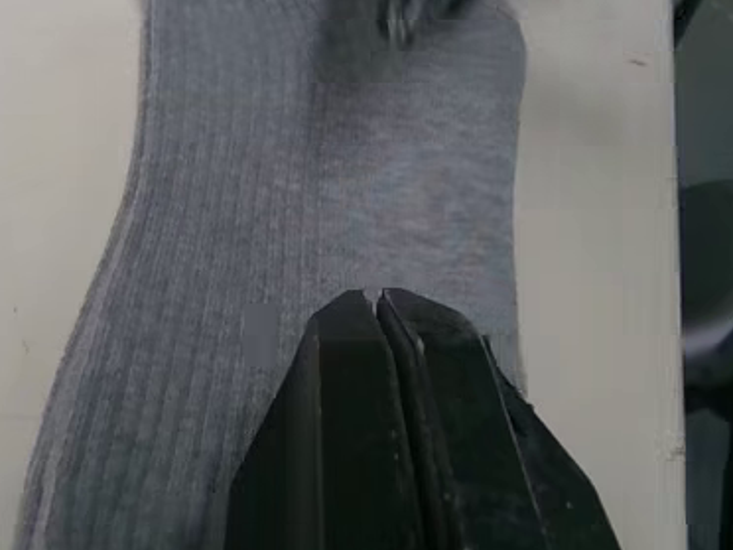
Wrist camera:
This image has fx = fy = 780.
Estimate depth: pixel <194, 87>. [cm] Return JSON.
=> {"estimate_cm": 16.2}
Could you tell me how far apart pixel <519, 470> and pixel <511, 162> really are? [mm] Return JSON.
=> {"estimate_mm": 118}
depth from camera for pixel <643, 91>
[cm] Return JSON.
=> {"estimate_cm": 20.1}
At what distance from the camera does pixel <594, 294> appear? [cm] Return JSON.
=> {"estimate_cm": 16.1}
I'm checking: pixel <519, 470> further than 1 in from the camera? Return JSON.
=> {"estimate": true}
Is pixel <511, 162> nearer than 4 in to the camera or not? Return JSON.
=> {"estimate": false}
